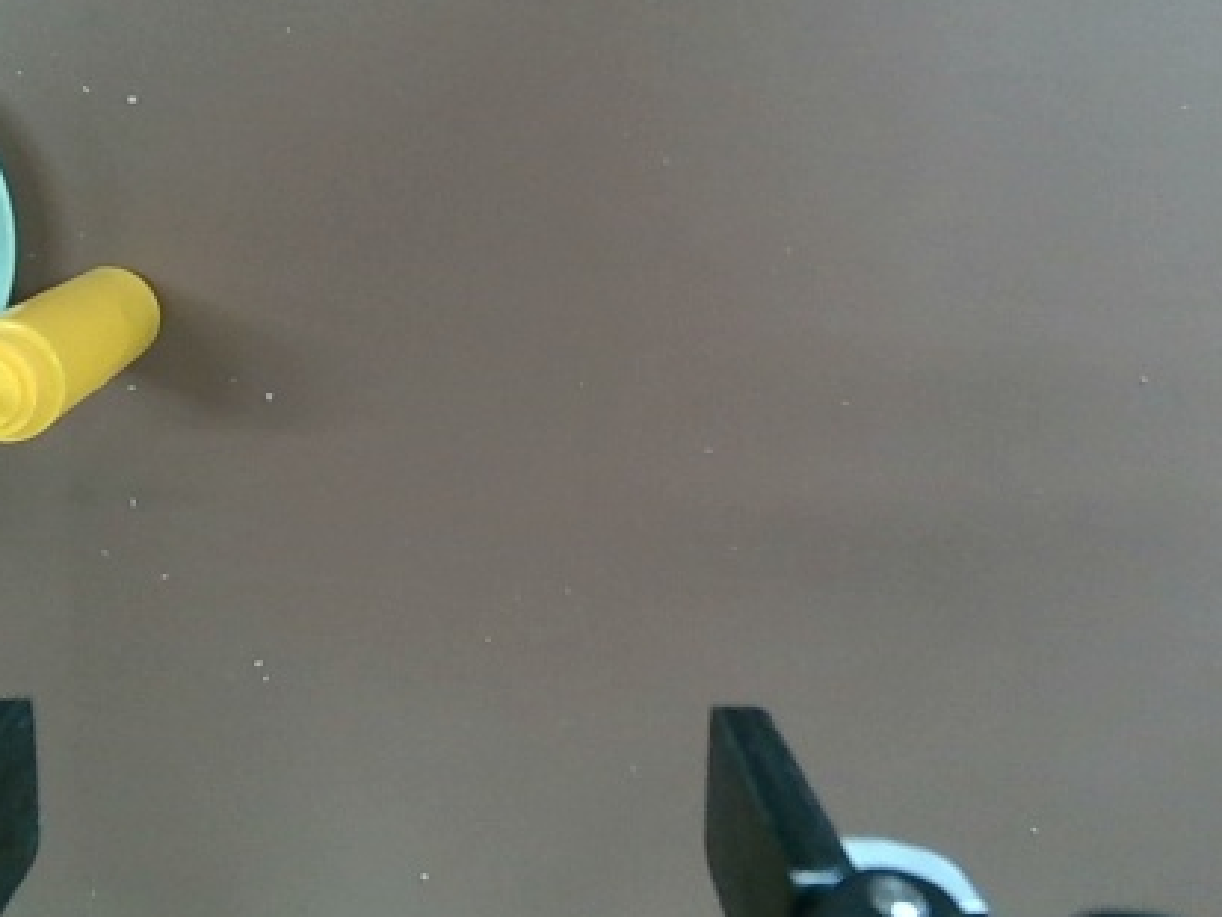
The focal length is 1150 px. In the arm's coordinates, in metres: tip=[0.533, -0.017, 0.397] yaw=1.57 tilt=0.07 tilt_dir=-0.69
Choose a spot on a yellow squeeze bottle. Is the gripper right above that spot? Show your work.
Yellow squeeze bottle: pixel (16, 371)
Where the gripper would land: (468, 297)
Offset right in the picture ~ -0.160 m
Offset up in the picture ~ -0.002 m
Picture right, in the arm's axes = (cos(yaw), sin(yaw)) = (cos(1.57), sin(1.57)) = (0.001, 1.000)
Picture up, in the arm's axes = (-sin(yaw), cos(yaw)) = (-1.000, 0.001)
Move = offset right * picture right + offset up * picture up = -0.160 * (0.001, 1.000) + (-0.002) * (-1.000, 0.001) = (0.002, -0.160) m
New position = tip + move = (0.533, -0.017) + (0.002, -0.160) = (0.535, -0.177) m
Distance to move = sqrt(0.002**2 + (-0.160)**2) = 0.160 m
Lined up (within 0.02 m)? 0.160 >= 0.02, so no
